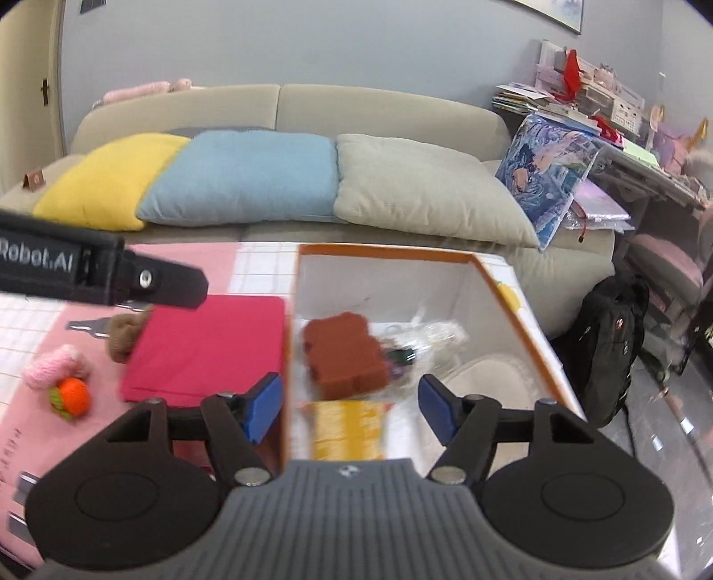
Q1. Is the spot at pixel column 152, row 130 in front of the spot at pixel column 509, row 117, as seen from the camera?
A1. yes

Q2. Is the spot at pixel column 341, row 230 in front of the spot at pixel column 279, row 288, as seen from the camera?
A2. no

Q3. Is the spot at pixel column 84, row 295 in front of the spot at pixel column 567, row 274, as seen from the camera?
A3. yes

